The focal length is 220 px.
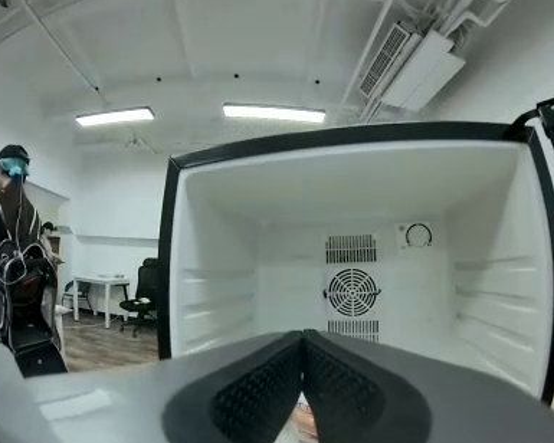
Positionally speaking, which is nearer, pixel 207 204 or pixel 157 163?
pixel 207 204

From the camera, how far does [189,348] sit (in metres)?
0.22

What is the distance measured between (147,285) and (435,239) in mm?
3922

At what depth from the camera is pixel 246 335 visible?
346 mm

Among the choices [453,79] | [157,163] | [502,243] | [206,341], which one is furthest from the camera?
[157,163]

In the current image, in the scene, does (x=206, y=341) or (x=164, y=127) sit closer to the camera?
(x=206, y=341)

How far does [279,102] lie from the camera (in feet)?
9.96

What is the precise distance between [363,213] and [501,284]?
8.58 inches

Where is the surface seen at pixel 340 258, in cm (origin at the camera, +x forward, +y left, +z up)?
(36.3, -10.9, -6.4)

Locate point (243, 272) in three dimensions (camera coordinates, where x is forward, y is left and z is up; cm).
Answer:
(35.2, 5.5, -8.3)

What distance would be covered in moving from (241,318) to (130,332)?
375.0 centimetres

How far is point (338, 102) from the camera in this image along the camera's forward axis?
9.659 feet

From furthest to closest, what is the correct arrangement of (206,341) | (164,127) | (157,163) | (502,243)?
1. (157,163)
2. (164,127)
3. (206,341)
4. (502,243)

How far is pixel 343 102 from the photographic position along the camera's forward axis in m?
2.39

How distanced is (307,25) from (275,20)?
341 millimetres

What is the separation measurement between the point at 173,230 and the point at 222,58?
2.96 meters

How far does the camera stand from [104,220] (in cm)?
364.2

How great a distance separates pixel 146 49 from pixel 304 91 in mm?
2150

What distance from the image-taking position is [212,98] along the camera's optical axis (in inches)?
114.71

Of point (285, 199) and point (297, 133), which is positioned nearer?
point (297, 133)

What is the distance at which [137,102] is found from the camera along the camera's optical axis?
112.61 inches

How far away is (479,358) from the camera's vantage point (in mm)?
190

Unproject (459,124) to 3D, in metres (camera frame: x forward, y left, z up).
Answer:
(0.152, -0.169, 0.092)
